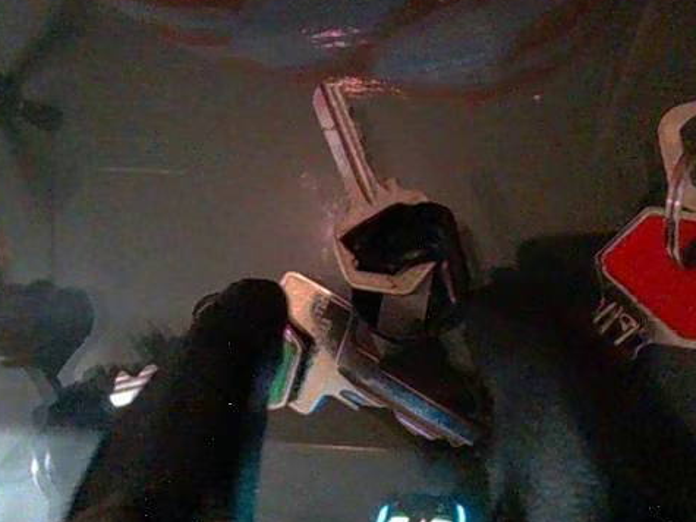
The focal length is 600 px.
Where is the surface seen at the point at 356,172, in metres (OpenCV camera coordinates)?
(0.002, -0.016, 0.108)

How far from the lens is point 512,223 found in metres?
0.117

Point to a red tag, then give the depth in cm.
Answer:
[673,280], 10.7 cm

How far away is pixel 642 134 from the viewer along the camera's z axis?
0.356ft

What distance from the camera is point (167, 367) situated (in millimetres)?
77

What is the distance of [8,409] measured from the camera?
5.84 inches

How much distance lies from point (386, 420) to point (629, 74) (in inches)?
3.23

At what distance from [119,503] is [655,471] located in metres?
0.055

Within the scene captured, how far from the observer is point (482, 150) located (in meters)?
0.117

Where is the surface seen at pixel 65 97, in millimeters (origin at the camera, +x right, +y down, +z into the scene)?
(-69, -40, 141)

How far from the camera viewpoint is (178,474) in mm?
63

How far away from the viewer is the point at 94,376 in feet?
0.462

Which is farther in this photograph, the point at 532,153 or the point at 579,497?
the point at 532,153

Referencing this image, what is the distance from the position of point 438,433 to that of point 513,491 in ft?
0.135

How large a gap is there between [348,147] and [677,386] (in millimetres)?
73

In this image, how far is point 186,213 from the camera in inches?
5.22
